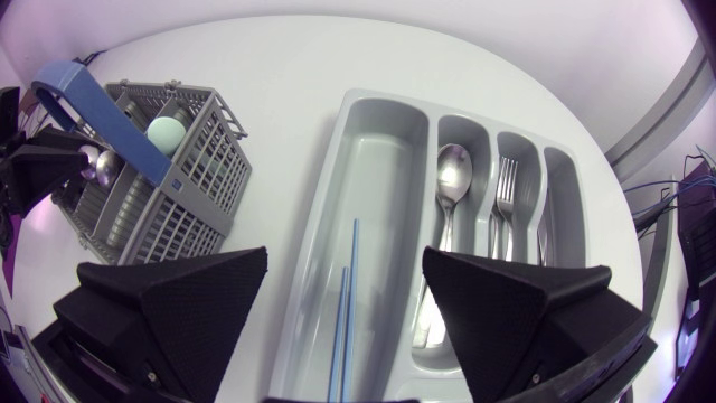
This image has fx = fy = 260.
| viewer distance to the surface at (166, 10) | 16.1 in |
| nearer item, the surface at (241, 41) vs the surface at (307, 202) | the surface at (307, 202) |
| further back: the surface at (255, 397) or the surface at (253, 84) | the surface at (253, 84) |
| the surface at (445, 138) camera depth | 9.7 in |
